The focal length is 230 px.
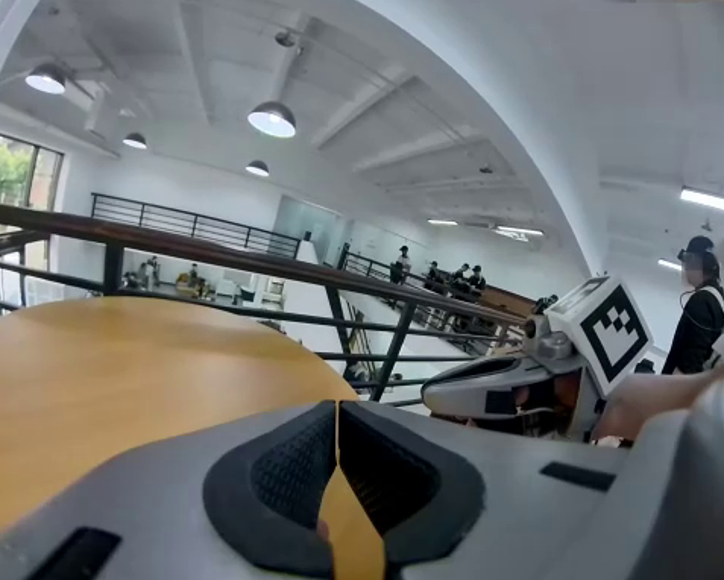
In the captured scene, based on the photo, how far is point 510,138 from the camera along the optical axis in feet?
4.291

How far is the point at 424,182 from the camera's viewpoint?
6.013 meters

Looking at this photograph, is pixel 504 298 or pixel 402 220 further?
pixel 402 220

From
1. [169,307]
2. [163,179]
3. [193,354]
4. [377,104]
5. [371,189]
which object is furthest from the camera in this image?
[371,189]

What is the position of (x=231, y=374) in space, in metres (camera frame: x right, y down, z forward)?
(-0.301, 0.200, 0.465)

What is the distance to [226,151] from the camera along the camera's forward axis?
4935 millimetres

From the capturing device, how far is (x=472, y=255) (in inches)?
260.69

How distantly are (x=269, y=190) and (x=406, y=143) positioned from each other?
386.6cm

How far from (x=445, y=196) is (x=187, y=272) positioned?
7.616 meters

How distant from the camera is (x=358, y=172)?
6345 millimetres

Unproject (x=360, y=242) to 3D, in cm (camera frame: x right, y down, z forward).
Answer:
(-3.5, -147.8, 696.0)

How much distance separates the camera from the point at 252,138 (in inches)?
199.22

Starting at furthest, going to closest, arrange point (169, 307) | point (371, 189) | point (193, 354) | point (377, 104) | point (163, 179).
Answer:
1. point (371, 189)
2. point (163, 179)
3. point (377, 104)
4. point (169, 307)
5. point (193, 354)

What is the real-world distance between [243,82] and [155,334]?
510.8 cm

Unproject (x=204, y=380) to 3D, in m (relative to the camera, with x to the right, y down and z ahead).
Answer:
(-0.338, 0.200, 0.409)

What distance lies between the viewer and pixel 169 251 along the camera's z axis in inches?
25.22

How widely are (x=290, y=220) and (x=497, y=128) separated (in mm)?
5717

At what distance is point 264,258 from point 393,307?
4.927 metres

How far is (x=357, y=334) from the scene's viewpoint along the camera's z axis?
5878 mm

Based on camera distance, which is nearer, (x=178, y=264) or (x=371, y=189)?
(x=178, y=264)

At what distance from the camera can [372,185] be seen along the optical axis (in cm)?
690.7

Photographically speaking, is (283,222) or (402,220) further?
(402,220)

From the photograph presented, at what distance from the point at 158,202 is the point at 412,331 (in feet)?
23.093
